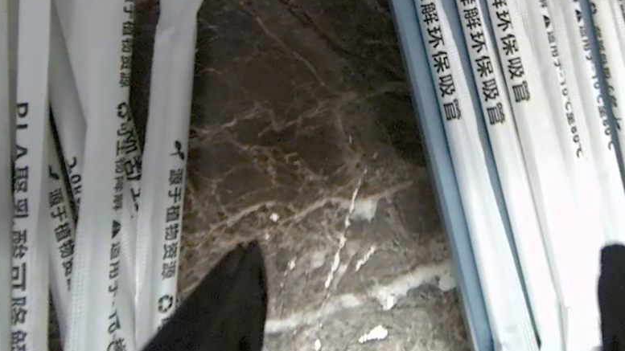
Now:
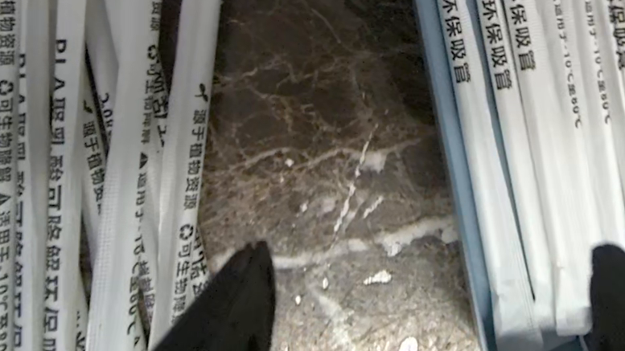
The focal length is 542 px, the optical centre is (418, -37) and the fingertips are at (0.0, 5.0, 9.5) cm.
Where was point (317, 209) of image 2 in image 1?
[306, 265]
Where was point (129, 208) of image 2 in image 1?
[101, 282]
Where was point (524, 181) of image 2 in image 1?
[523, 218]
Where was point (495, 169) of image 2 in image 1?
[492, 207]
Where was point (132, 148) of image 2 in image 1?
[103, 215]
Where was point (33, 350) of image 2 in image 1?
out of view
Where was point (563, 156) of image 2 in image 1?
[565, 188]
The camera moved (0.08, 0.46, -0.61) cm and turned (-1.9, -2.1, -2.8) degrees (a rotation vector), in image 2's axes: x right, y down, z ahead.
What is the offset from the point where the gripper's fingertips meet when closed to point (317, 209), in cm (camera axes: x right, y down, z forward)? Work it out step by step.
Same point in image 1: (306, 265)
Lens distortion: small, but non-square pixels can throw off triangulation
Estimated depth ≈ 17.6 cm
Right of the camera ≈ -3.3 cm
Down from the camera ≈ 7.5 cm
From the fingertips = (right, down, depth) - fingertips = (-3.3, 7.5, 17.6) - (0.0, 5.0, 9.5) = (-3.3, 2.5, 8.1) cm
Is that point where the fingertips would close? no
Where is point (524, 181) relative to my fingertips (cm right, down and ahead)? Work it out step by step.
Same point in image 1: (523, 218)
Lens distortion: small, but non-square pixels can throw off triangulation
Estimated depth ≈ 18.2 cm
Right of the camera ≈ 3.6 cm
Down from the camera ≈ 6.9 cm
From the fingertips = (right, down, depth) - fingertips = (3.6, 6.9, 18.2) - (0.0, 5.0, 9.5) = (3.6, 1.9, 8.7) cm
Is that point where the fingertips would close? no
